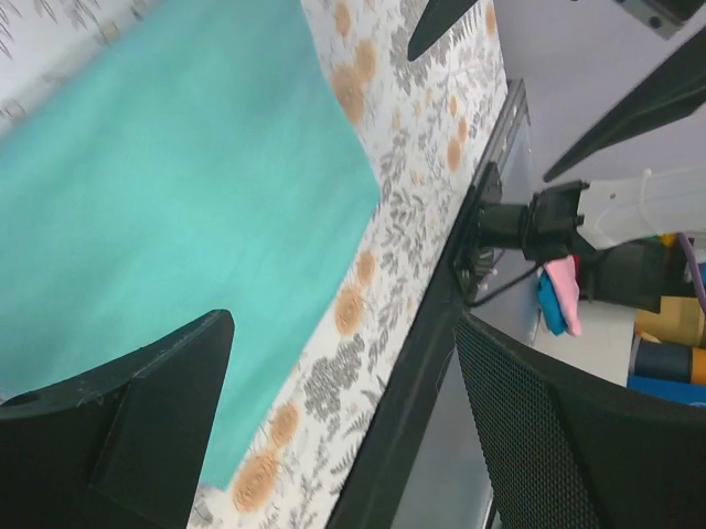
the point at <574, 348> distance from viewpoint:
2396 mm
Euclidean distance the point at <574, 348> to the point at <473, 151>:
2219 mm
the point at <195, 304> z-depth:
218 mm
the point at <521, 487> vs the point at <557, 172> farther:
The point at <557, 172>
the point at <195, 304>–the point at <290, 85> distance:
139 mm
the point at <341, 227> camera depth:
314 mm
